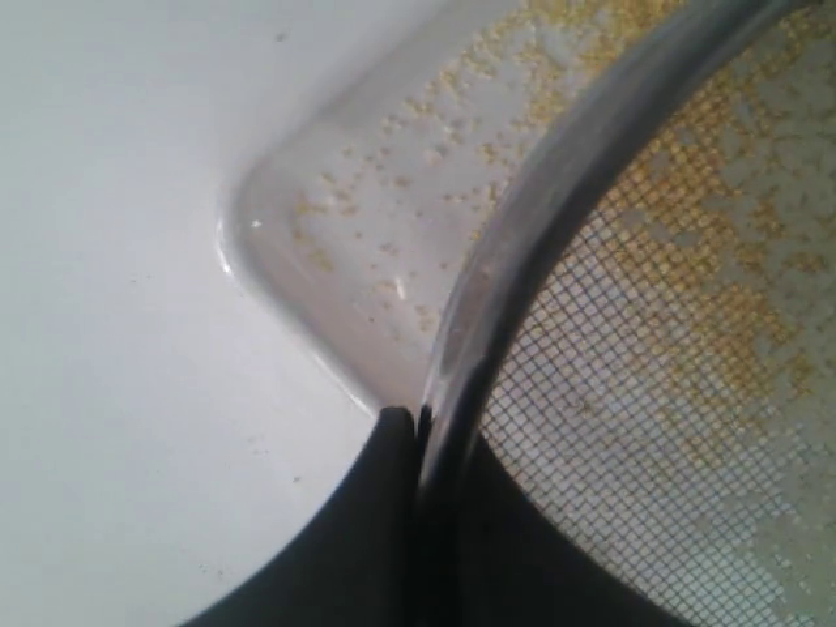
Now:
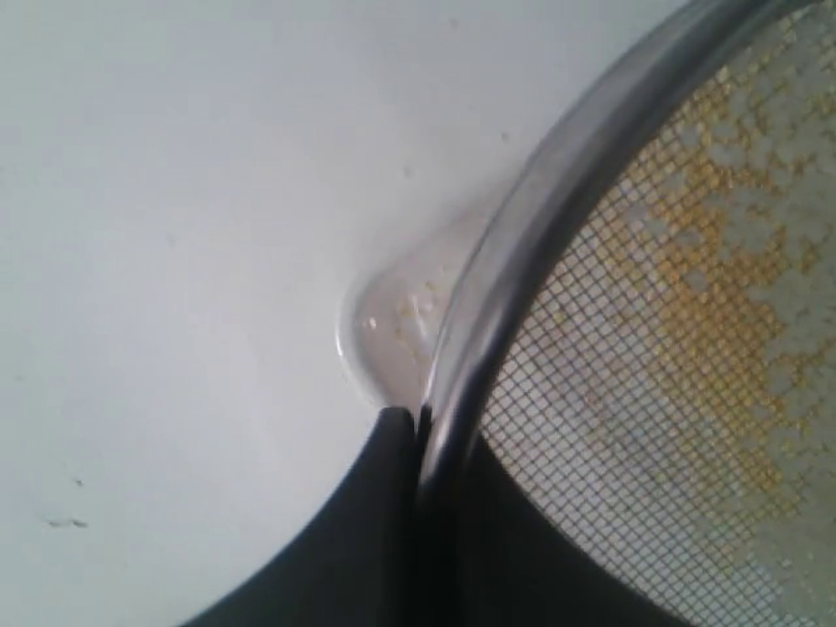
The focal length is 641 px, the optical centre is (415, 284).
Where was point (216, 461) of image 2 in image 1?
[93, 409]
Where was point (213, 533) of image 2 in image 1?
[105, 490]
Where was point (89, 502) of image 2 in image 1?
out of view
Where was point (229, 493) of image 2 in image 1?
[116, 443]
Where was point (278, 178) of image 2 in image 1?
[111, 50]
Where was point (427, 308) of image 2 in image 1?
[329, 203]
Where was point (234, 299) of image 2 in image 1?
[81, 213]
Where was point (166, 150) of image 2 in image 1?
out of view
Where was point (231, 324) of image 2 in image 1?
[83, 245]
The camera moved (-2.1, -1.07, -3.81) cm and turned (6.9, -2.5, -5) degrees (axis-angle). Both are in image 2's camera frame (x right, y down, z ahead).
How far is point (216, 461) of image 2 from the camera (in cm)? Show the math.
Same point in image 1: (93, 409)
Lens distortion: small
Without the rotation = (93, 409) rotated by (-6.9, 2.5, 5) degrees = (106, 460)
Parallax in x = 106 - 216 = -110 px
Pixels from centre = 106 - 415 = -309 px
Depth = (focal length * move right - pixels from centre * move ahead) / parallax = (641 * (-2.1) - (-309) * (-3.81)) / (-110) = (-1346.1 - 1177.29) / (-110) = -2523.39 / (-110) = 22.9 cm
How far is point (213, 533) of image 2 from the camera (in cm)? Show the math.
Same point in image 1: (105, 490)
Lens distortion: small
Without the rotation = (105, 490) rotated by (-6.9, 2.5, 5) degrees = (106, 546)
Parallax in x = 106 - 213 = -107 px
Pixels from centre = 106 - 415 = -309 px
Depth = (focal length * move right - pixels from centre * move ahead) / parallax = (641 * (-2.1) - (-309) * (-3.81)) / (-107) = (-1346.1 - 1177.29) / (-107) = -2523.39 / (-107) = 23.6 cm
